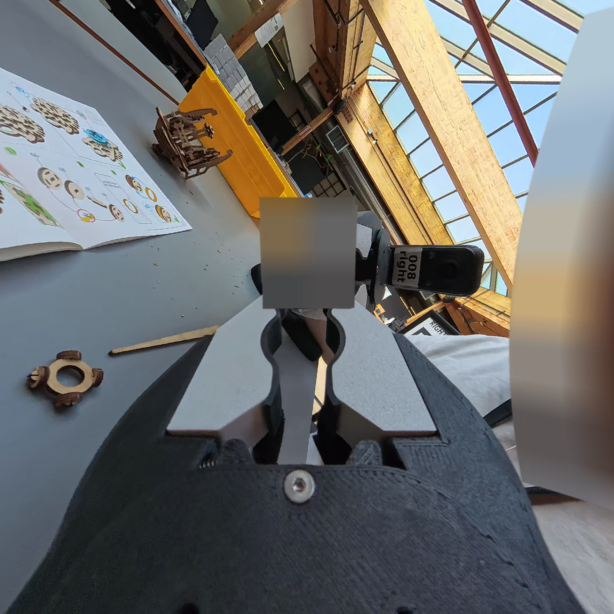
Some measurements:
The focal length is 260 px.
- Camera-wise, point (516, 203) or point (179, 166), which is closer? Answer in a sentence.
- Point (179, 166) sits closer.
- Camera-wise, point (269, 171) or point (198, 515), which is closer? Answer in a sentence.
- Point (198, 515) sits closer.
- Camera-wise, point (144, 82) or point (346, 16), which is closer? Answer in a sentence.
- Point (144, 82) sits closer.
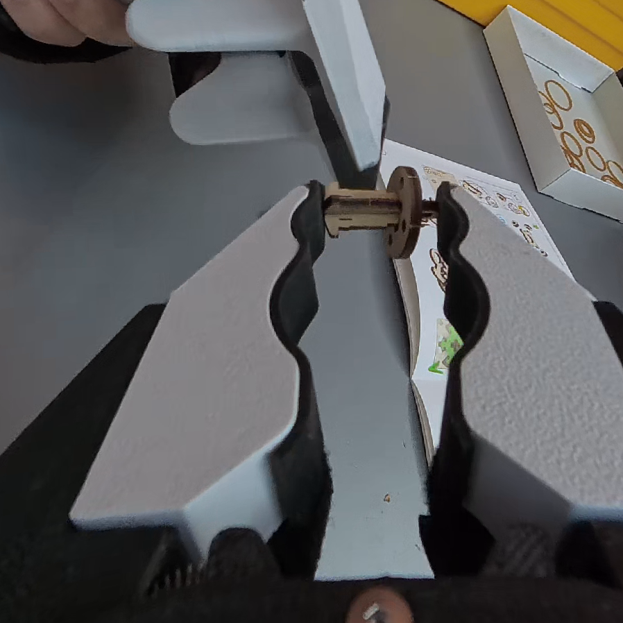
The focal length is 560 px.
- Camera-wise, point (57, 272) or point (64, 434), which is closer? Answer in a sentence.
- Point (64, 434) sits closer.
- Camera-wise, point (420, 143) or point (34, 286), which is closer? Answer in a sentence.
- Point (34, 286) sits closer.
- Camera-wise, point (581, 338) or point (159, 71), which is closer? Answer in a sentence.
- Point (581, 338) sits closer.
